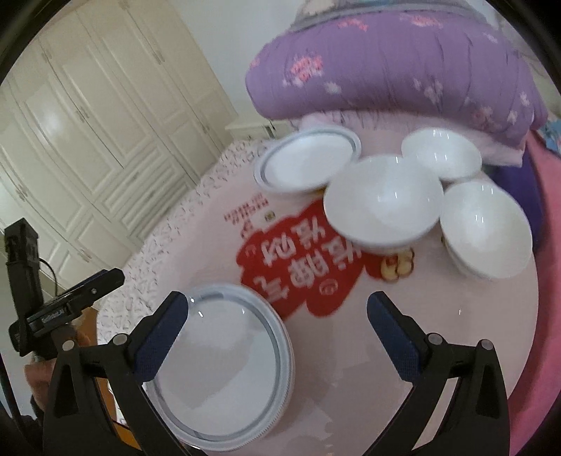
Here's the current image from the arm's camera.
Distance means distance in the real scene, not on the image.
Tell me the distance between point (268, 85) and point (167, 63). -> 146.8 centimeters
Guess how far point (284, 141) is from the lens. -> 43.0 centimeters
Checking: how far is point (283, 54) from point (276, 319)? -> 74.6 centimeters
What is the distance between the camera and point (338, 211)? -> 21.9 centimeters
How much distance separates the camera from point (283, 54)? -> 53.7 centimeters
If you measured straight from point (284, 141) to point (240, 183) with a ruler, what would you get? -> 12.9 centimeters
